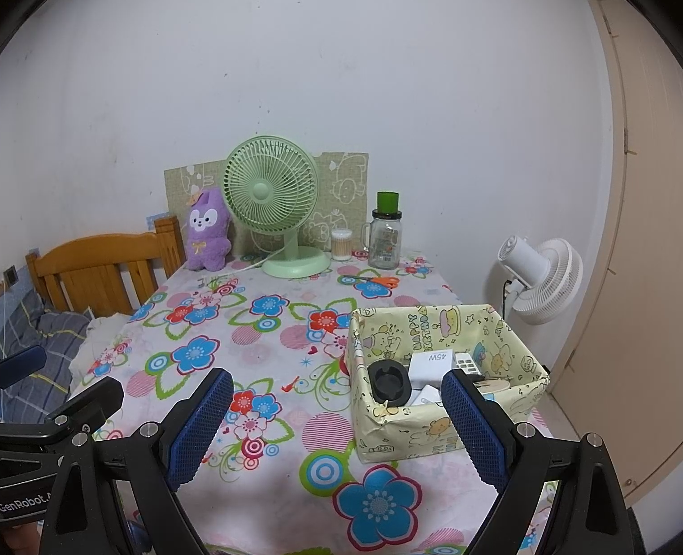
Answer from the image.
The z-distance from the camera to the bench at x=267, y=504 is 190 mm.
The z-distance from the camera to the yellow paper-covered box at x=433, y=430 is 198 mm.
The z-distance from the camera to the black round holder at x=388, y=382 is 305 mm.
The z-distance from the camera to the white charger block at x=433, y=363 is 315 mm.
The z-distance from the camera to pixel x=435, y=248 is 821 mm.
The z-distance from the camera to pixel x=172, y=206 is 704 mm.
